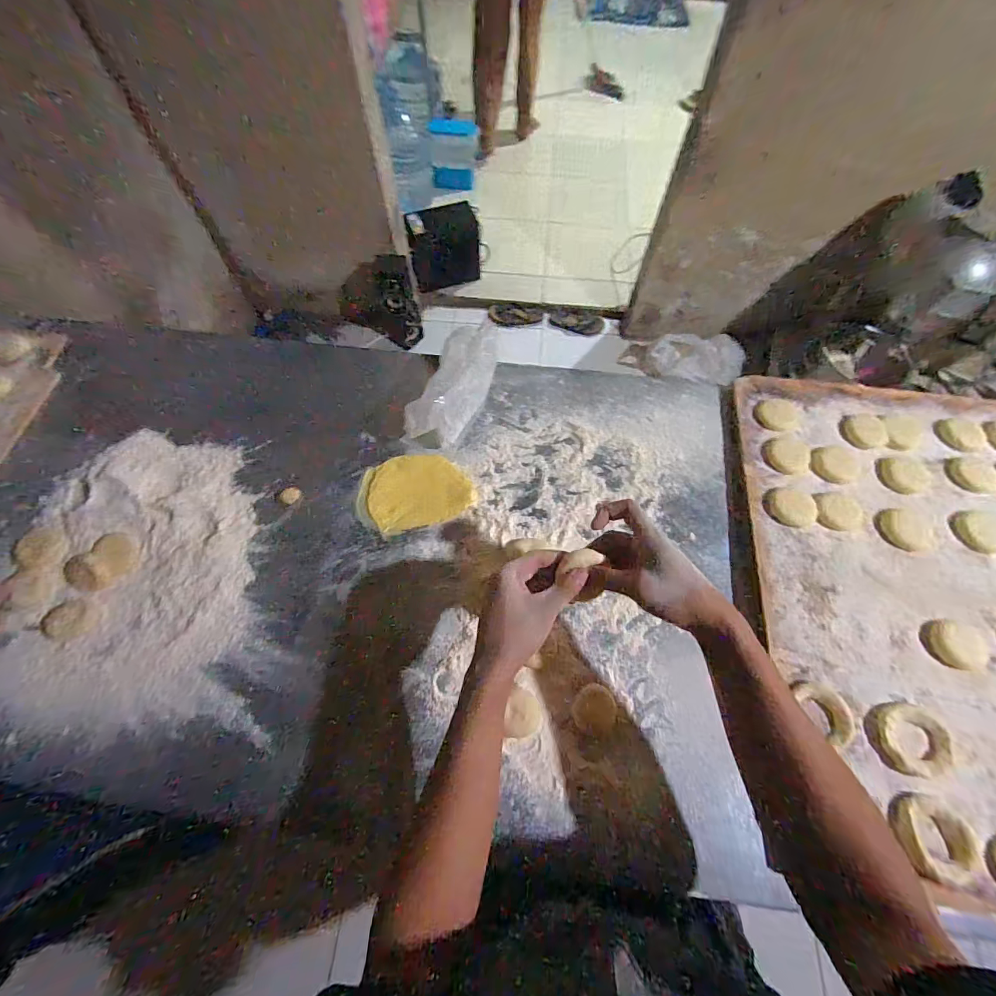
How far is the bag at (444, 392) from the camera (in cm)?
63.0
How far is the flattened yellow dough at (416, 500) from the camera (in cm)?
59.9
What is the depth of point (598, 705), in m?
0.49
